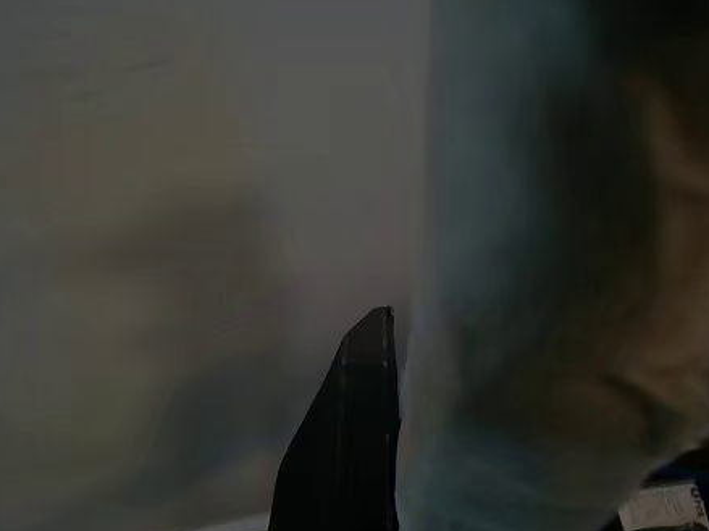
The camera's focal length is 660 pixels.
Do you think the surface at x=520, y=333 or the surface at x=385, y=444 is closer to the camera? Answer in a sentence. It's the surface at x=520, y=333.
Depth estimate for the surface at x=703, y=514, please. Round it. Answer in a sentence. I'd estimate 72 cm.
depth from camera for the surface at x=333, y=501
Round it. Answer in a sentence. The depth is 7 cm.
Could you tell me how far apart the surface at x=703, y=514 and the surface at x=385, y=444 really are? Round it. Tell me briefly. ~79 cm
